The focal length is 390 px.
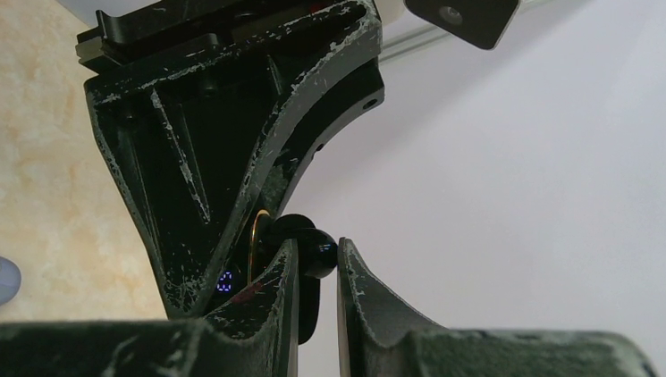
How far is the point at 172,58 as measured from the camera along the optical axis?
12.5 cm

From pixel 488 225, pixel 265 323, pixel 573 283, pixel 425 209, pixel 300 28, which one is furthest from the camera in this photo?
pixel 425 209

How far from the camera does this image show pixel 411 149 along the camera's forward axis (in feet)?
2.326

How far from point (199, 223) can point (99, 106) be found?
1.98 inches

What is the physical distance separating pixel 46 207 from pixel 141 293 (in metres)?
0.161

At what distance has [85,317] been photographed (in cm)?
42.6

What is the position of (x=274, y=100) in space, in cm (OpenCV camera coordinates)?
(-1.9, -2.9, 12.9)

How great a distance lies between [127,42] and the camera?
126mm

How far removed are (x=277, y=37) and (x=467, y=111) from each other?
0.643 m

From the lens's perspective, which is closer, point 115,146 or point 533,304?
point 115,146

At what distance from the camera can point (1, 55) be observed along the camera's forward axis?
1.406 feet

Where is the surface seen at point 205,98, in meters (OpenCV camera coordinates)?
(-0.044, -0.031, 0.134)

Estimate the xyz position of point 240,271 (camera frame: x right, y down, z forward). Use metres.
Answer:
(-0.034, 0.030, 0.140)

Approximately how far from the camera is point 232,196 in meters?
0.133

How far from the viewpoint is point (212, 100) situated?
13.5 centimetres

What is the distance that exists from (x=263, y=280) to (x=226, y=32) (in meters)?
0.085

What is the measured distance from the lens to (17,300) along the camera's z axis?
1.205 feet

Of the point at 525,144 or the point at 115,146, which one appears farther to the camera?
the point at 525,144

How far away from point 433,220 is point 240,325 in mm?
606

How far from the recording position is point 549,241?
22.83 inches

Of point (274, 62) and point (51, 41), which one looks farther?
point (51, 41)

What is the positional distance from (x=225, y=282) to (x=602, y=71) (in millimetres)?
748

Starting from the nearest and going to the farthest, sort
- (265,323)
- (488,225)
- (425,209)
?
(265,323) → (488,225) → (425,209)
